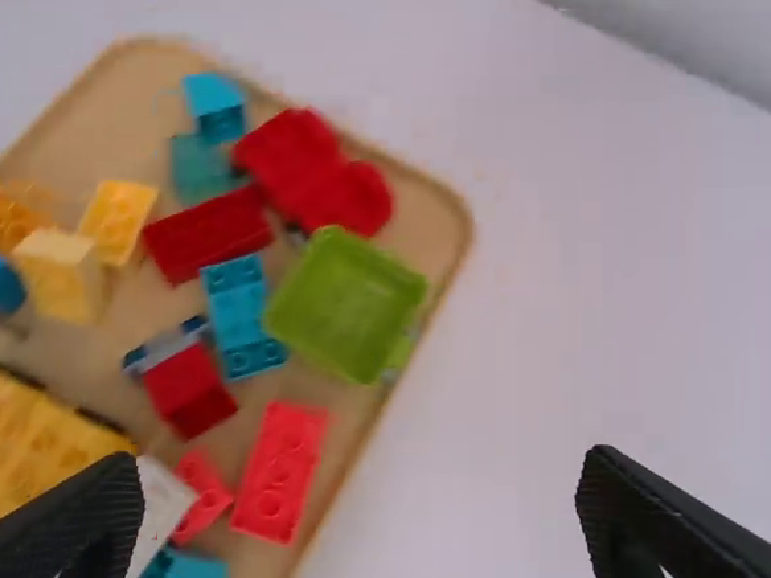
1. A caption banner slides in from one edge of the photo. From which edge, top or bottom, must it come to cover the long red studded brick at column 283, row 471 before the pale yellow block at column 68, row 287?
bottom
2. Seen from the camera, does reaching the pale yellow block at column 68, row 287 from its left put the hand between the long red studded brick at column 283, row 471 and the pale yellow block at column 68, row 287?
no
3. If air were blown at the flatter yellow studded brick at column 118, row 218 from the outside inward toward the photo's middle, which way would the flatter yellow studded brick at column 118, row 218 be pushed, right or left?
right
